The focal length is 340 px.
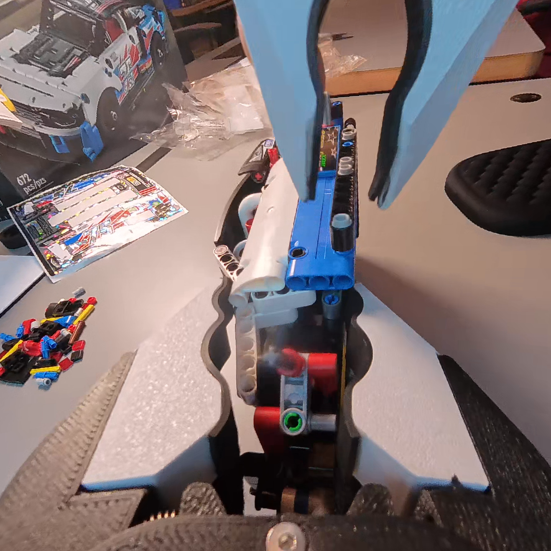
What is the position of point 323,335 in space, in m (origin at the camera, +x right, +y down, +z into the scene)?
(0.018, 0.023, 0.121)

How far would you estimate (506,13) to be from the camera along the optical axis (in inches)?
2.99

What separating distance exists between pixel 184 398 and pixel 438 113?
92 mm

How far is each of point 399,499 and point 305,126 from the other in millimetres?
86

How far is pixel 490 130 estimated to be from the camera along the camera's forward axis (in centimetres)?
42.9

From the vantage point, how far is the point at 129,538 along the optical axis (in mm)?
47

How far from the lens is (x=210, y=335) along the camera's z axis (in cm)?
9.9

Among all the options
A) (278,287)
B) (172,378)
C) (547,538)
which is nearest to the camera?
(547,538)

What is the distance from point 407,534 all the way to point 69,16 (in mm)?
666

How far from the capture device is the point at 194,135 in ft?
1.82

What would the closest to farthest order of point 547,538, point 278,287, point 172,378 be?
point 547,538, point 172,378, point 278,287

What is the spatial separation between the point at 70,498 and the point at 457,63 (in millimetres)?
116

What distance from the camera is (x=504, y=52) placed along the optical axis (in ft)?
1.76

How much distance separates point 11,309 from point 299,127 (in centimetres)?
36.5

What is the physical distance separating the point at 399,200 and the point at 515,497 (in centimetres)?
32.8

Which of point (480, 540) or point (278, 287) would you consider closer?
point (480, 540)

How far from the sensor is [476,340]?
208mm

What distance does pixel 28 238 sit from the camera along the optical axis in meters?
0.41

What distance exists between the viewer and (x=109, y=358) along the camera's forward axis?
259mm

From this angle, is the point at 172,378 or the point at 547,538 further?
the point at 172,378

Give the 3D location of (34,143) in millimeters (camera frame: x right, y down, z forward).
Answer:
(-322, -171, 491)

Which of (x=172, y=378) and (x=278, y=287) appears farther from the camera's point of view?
(x=278, y=287)

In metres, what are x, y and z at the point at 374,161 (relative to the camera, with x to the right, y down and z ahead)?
(0.122, -0.135, 0.424)
